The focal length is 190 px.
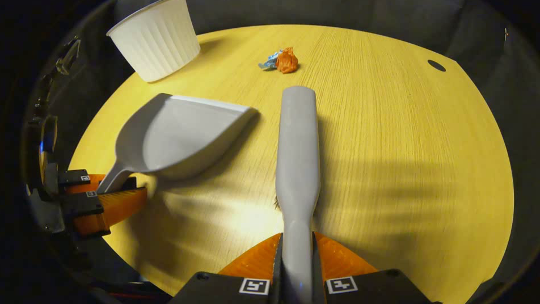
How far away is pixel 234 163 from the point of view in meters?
0.220

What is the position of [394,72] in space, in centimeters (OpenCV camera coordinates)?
(24.0, -18.5, 26.5)

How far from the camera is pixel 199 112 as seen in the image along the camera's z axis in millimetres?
274

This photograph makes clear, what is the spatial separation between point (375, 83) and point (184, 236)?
1.264ft

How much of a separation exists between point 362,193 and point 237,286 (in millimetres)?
161

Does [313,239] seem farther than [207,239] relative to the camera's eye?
No

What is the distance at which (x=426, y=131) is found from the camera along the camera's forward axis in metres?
0.191

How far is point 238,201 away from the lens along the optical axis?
0.194m

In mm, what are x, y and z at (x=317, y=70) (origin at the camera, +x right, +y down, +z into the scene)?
(80, -167, 289)

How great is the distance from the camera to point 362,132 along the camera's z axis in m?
0.209

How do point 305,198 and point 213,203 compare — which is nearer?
point 305,198

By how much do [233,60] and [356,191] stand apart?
378 millimetres

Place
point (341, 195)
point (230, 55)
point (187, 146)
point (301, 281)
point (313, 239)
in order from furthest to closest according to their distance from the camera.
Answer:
point (230, 55), point (187, 146), point (341, 195), point (313, 239), point (301, 281)

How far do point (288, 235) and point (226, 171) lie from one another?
0.129m

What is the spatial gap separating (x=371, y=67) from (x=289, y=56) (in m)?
0.162

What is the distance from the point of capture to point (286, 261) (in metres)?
0.096

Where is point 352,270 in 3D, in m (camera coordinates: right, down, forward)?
(0.044, 0.076, 0.074)

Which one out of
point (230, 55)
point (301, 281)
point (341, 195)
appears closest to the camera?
point (301, 281)

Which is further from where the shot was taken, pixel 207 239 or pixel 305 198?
pixel 207 239

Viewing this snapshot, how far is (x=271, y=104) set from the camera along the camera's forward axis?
260 mm

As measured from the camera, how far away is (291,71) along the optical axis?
298 millimetres

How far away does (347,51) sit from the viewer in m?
0.319

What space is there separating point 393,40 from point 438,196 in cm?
54.2
